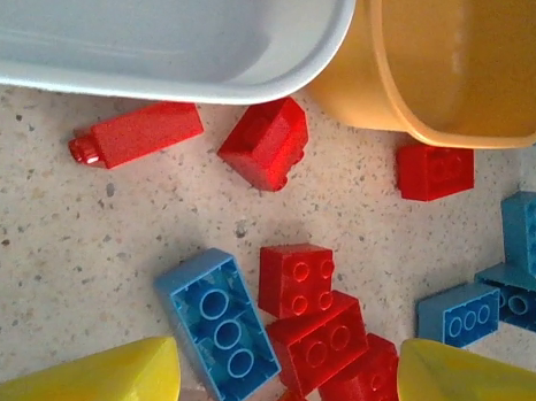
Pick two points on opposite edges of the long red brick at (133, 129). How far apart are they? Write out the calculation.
Physical span ≈ 1.6 cm
Edge pixels: (127, 112), (143, 157)
Span in the image = √((143 - 127)² + (157 - 112)²) = 48 px
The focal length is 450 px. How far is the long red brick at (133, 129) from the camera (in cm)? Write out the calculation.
Depth = focal length × physical span / span in the image = 450 × 1.6 / 48 = 15.0 cm
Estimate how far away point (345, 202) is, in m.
0.25
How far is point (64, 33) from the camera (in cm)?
16.4
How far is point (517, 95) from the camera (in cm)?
25.2
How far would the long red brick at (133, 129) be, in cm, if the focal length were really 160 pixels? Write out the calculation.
Depth = focal length × physical span / span in the image = 160 × 1.6 / 48 = 5.3 cm
